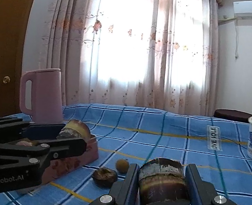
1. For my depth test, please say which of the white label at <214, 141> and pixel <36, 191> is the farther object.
white label at <214, 141>
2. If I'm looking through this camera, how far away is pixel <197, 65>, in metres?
2.053
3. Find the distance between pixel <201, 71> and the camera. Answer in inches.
82.6
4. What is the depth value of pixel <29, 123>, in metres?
0.168
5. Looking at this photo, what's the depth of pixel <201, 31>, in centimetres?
197.3
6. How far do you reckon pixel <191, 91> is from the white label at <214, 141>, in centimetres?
181.2
